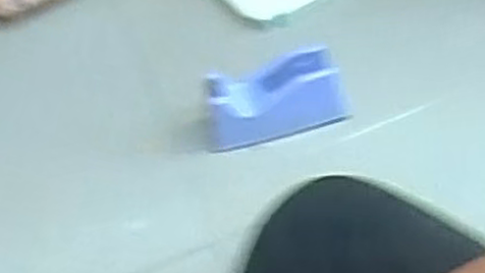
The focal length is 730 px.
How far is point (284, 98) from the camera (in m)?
0.825
